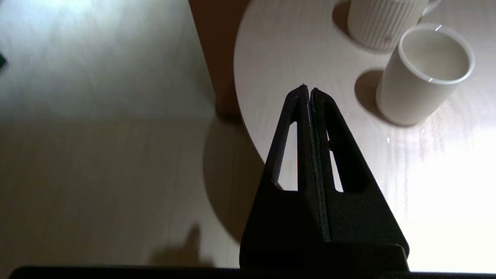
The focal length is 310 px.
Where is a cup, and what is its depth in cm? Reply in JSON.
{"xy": [423, 75], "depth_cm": 29.5}
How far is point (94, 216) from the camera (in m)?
1.009
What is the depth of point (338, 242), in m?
0.069
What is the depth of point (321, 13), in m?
0.466
